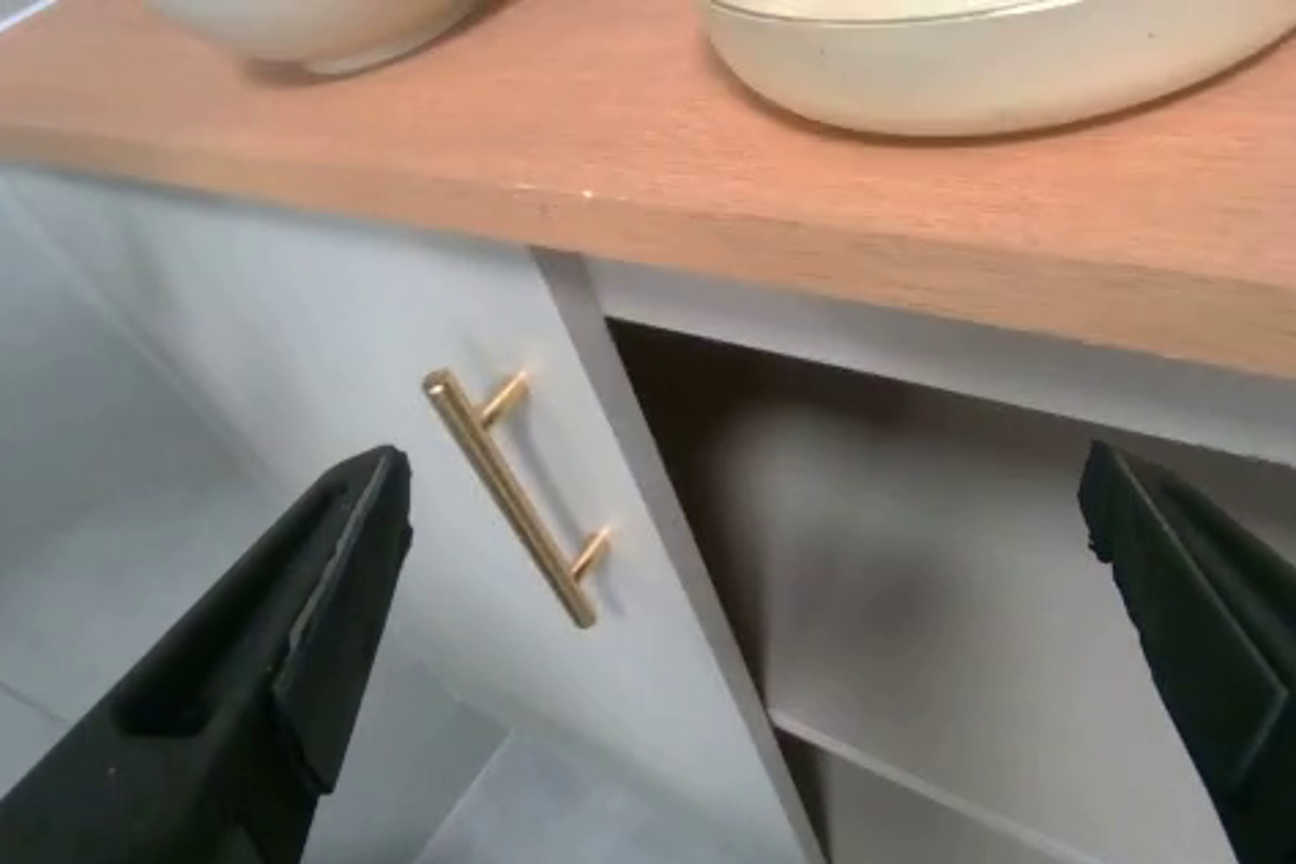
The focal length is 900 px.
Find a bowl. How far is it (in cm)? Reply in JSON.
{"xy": [881, 66], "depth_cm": 15.1}
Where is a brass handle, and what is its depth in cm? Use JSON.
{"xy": [466, 419], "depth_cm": 28.8}
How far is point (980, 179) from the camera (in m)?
0.15
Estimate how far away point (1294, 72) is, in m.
0.15
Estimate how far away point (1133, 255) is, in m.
0.13
